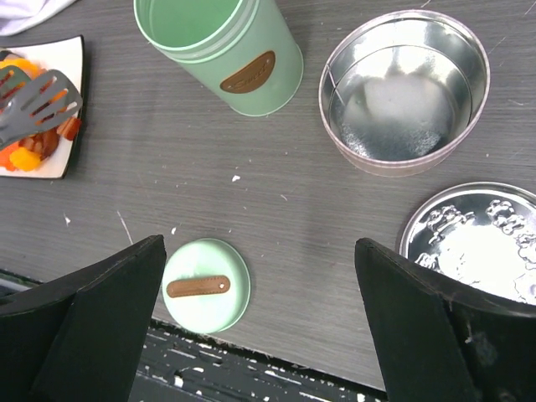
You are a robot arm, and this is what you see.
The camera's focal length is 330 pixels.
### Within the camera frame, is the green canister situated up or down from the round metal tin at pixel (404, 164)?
up

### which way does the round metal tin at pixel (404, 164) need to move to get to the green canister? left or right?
left

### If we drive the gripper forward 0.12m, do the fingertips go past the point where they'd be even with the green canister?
no

